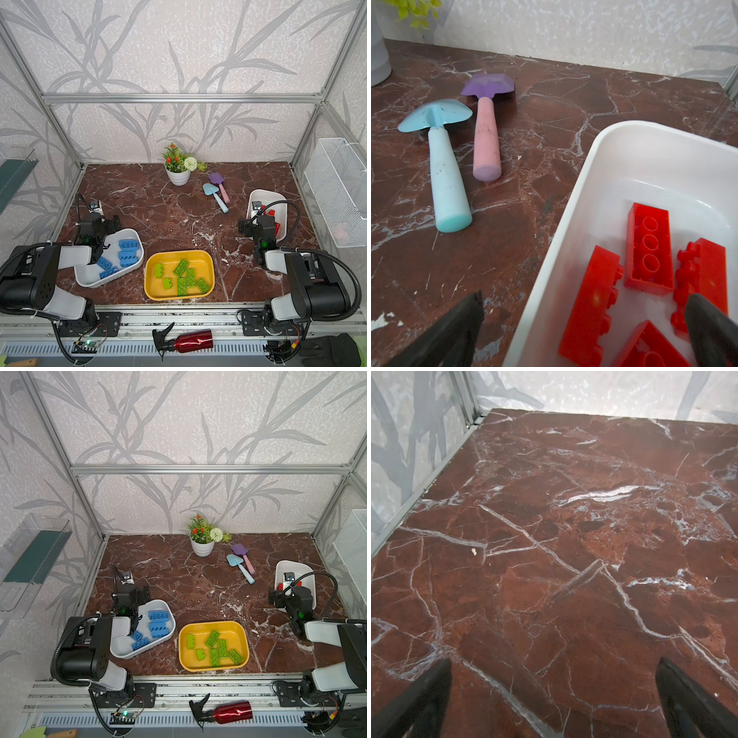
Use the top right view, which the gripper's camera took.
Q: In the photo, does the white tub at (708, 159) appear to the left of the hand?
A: nope
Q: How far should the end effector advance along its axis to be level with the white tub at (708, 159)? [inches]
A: 4.7
